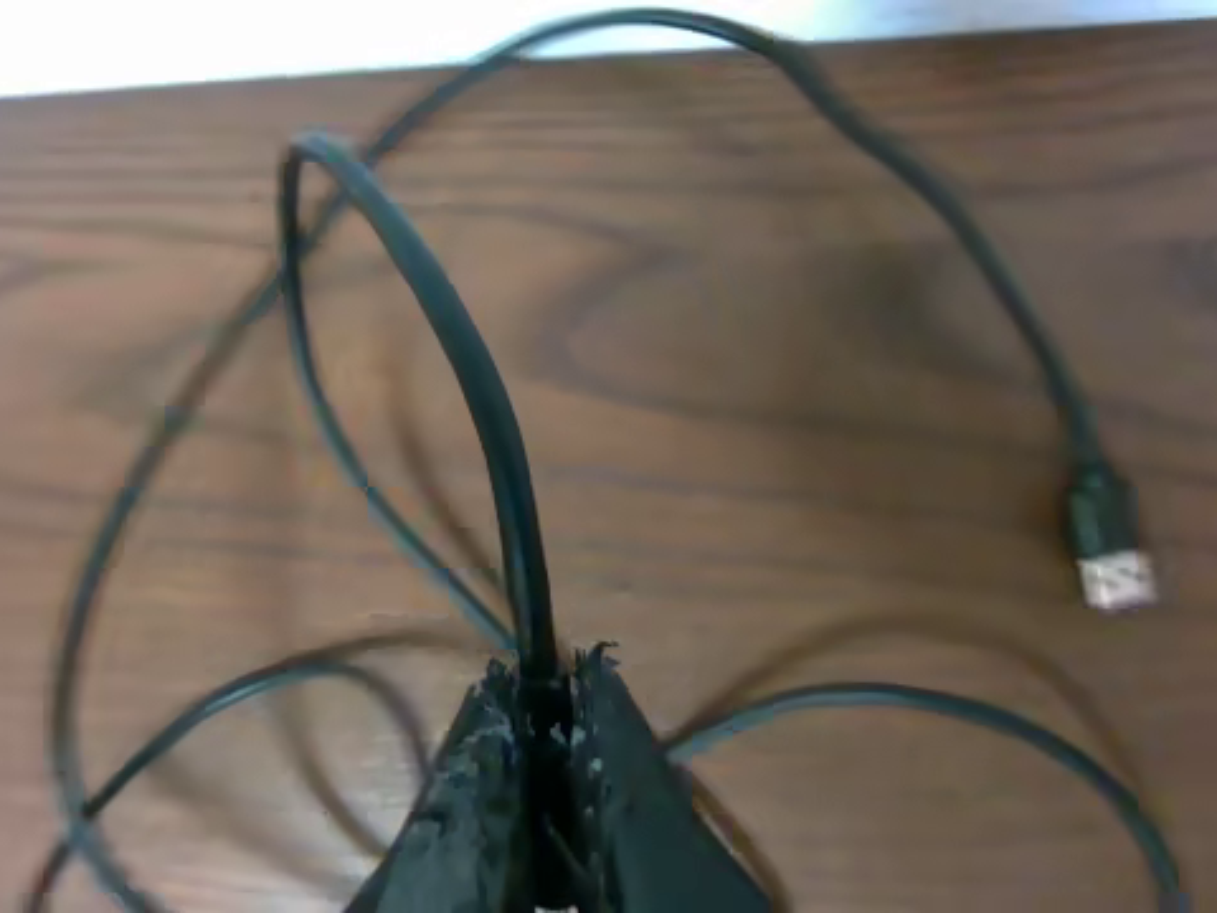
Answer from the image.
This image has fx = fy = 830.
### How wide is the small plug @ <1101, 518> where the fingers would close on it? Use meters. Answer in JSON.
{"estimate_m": 0.016}

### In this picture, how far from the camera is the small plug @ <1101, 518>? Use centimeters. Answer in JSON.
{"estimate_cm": 19.5}

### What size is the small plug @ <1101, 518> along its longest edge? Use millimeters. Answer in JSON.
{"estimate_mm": 35}

